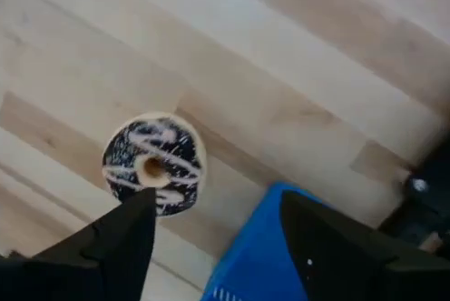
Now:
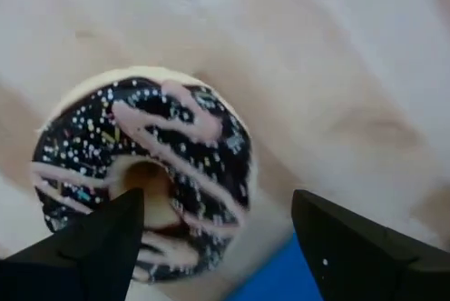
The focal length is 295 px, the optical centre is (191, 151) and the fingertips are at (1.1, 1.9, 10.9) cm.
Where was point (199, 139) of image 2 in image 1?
[167, 141]
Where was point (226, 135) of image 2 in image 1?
[178, 137]
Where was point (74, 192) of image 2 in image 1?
[122, 176]
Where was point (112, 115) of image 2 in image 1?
[128, 139]
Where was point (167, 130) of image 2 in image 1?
[153, 140]
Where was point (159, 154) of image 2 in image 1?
[152, 151]
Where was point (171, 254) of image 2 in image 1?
[169, 197]
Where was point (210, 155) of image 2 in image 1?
[175, 146]
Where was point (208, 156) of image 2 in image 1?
[174, 147]
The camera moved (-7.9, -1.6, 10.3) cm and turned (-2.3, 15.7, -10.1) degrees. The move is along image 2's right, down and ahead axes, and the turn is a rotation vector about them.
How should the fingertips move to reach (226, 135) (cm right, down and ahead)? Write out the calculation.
In image 1: (178, 137)
Lens distortion: small
With the camera's turn undone = (178, 137) rotated by (2.3, -15.7, 10.1) degrees = (98, 115)
Parallax in x = 98 - 226 = -128 px
Pixels from centre = 98 - 191 = -93 px
Depth = (focal length · move right - pixels from centre · move ahead) / parallax = (295 · (-7.9) - (-93) · 10.3) / (-128) = (-2330.5 - (-957.9)) / (-128) = -1372.6 / (-128) = 10.7 cm
Right of the camera = (x - centre x) · depth / focal length = (226 - 191) · 10.7 / 295 = 1.3 cm
Down from the camera = (y - centre y) · depth / focal length = (135 - 151) · 10.7 / 295 = -0.6 cm
From the fingertips = (right, down, depth) - fingertips = (1.3, -0.6, 10.7) - (1.1, 1.9, 10.9) = (0.2, -2.5, -0.2) cm
Between the fingers? no
